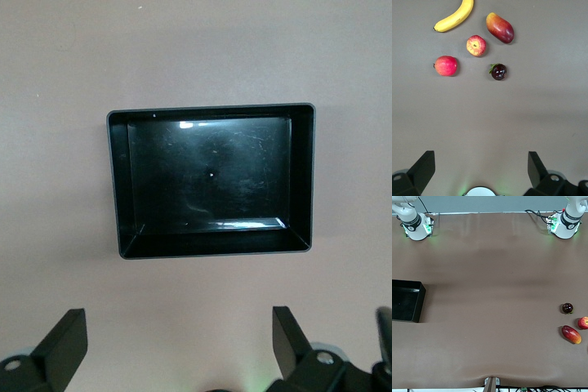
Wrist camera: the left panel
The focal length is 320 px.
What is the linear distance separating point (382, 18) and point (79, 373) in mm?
915

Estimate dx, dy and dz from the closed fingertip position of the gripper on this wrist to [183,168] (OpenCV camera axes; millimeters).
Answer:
(-15, -112, 432)

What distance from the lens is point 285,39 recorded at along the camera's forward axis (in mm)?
551

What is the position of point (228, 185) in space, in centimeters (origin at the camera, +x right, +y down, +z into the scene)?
(6.1, -2.1, 60.0)

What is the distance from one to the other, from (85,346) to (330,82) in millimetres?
578

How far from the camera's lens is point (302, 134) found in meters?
0.53

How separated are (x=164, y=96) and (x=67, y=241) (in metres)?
0.34

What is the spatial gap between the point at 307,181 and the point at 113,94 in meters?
0.37

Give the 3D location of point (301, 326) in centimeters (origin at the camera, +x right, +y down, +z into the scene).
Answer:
(21.9, 27.2, 65.2)

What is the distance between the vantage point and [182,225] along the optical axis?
24.22 inches

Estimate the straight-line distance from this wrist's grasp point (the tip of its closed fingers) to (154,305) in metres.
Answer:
0.52

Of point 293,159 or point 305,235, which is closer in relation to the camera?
point 305,235

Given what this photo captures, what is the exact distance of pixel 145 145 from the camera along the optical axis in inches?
23.14

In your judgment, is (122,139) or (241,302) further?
(241,302)

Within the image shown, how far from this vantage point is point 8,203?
2.013ft

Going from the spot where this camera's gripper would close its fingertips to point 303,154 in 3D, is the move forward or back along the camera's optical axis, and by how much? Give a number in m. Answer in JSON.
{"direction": "forward", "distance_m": 0.360}

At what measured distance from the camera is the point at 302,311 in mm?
647

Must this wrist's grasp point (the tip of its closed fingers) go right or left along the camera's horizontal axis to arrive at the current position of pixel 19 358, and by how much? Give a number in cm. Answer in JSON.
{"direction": "left", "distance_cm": 5.2}

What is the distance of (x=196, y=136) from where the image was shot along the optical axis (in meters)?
0.58

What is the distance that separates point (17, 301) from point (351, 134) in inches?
29.12

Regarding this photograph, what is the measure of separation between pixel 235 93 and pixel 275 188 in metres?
0.19

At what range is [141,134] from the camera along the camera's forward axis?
0.58m

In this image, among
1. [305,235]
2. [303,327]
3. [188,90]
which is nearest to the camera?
[305,235]

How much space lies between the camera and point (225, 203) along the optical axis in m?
0.61

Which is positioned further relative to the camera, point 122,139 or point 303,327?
point 303,327

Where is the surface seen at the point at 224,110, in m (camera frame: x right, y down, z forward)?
(0.044, -0.134, 0.490)

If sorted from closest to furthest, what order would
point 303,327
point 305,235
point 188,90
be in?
point 305,235, point 188,90, point 303,327
